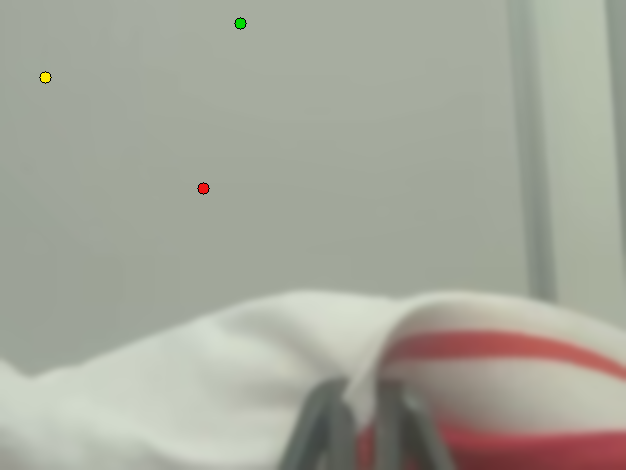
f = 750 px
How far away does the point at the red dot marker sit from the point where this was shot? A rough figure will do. The depth is 70 cm.
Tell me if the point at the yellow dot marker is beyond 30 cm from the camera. yes
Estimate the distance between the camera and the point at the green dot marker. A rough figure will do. Its depth is about 72 cm.
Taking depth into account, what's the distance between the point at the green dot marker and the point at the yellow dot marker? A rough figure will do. The distance is about 19 cm.
